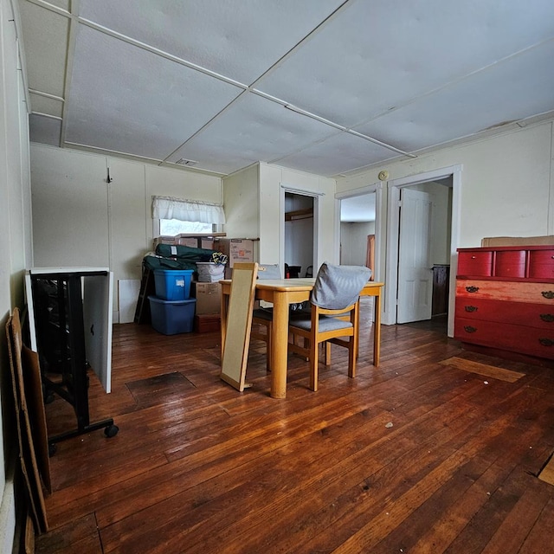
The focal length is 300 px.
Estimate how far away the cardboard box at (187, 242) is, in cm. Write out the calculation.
Opposite edges: (175, 240), (198, 242)
Actual size: about 35.2 cm
Apparent size = sqrt((198 - 175)^2 + (242 - 240)^2) = 23 px
Depth = focal length * actual size / apparent size = 300 * 35.2 / 23 = 459.1 cm
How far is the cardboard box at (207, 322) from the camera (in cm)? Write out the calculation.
Opposite edges: (194, 323), (220, 323)
Actual size: about 33.8 cm
Apparent size = 220 - 194 = 26 px
Depth = focal length * actual size / apparent size = 300 * 33.8 / 26 = 390.0 cm
